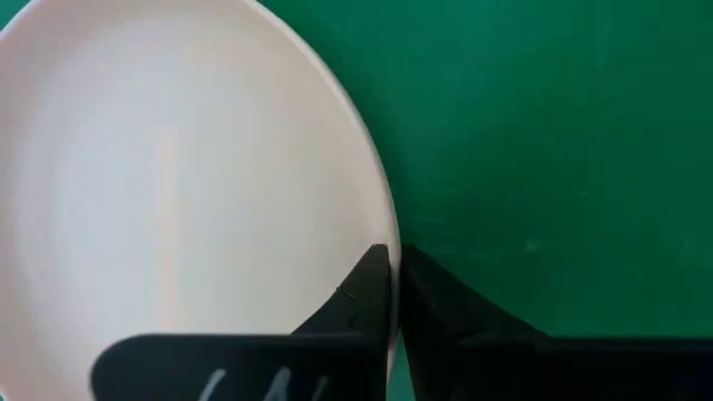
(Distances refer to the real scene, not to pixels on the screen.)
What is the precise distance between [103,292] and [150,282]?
0.025 meters

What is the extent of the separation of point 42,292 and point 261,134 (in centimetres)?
12.2

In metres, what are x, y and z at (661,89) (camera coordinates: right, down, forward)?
(0.073, -0.028, 0.087)

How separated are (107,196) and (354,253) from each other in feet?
0.344

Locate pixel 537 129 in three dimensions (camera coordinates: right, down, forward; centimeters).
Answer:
(4.8, -2.0, 9.7)

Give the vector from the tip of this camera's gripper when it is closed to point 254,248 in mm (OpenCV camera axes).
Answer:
(-47, -4, 17)

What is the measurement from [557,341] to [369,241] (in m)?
0.078

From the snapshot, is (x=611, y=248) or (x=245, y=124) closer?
(x=611, y=248)

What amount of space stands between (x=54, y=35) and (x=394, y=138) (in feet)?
0.438

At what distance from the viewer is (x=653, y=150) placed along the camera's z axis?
0.088 m

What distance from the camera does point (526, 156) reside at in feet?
0.321

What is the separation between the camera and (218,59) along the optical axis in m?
0.120

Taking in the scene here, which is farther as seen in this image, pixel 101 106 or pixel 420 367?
pixel 101 106

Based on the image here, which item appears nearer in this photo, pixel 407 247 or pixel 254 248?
pixel 407 247

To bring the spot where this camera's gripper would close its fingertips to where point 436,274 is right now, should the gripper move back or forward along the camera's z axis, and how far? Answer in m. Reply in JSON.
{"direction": "back", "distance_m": 0.026}

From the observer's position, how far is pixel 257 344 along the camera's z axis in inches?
1.38

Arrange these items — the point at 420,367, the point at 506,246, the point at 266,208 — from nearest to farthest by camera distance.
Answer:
1. the point at 420,367
2. the point at 506,246
3. the point at 266,208

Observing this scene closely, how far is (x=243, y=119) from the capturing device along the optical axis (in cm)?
12.1

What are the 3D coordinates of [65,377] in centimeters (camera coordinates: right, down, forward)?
(-12.1, 7.1, 14.7)

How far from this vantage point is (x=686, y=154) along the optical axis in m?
0.087

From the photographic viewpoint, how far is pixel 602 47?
0.296ft

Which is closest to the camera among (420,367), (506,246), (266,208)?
(420,367)

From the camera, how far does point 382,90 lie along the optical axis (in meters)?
0.109

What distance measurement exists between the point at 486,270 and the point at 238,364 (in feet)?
0.276

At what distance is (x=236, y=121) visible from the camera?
0.122 metres

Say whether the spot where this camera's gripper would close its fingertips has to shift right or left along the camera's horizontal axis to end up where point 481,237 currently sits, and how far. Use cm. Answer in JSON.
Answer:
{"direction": "right", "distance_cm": 2.5}

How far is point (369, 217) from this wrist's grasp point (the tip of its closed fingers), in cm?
1.7
